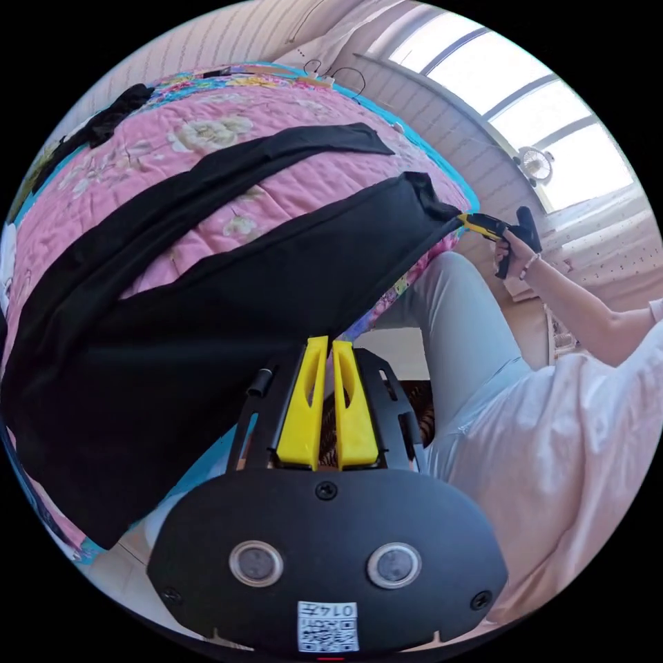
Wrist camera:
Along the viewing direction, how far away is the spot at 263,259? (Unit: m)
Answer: 0.170 meters
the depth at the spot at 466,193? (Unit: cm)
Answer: 50.6 centimeters
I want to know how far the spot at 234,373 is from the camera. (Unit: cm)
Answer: 14.9 centimeters
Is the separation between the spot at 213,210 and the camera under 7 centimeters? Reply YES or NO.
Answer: NO
